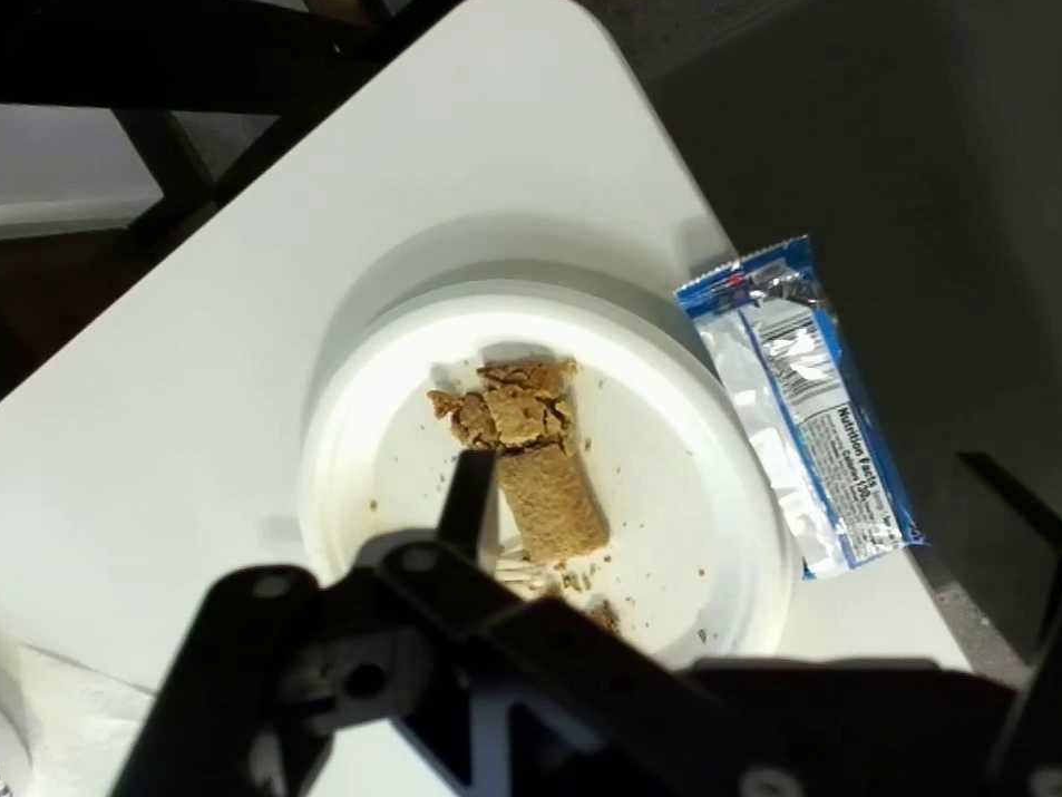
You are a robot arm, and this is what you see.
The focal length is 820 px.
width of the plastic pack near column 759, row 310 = 1.6 inches
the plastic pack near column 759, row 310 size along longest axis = 4.7 inches
